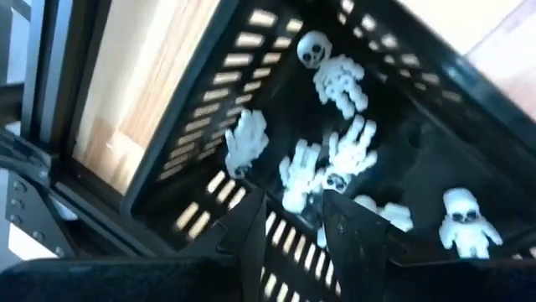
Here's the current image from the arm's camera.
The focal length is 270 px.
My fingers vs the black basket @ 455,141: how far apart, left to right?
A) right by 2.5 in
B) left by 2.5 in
A) right by 2.5 in
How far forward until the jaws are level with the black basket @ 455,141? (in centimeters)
0.6 cm
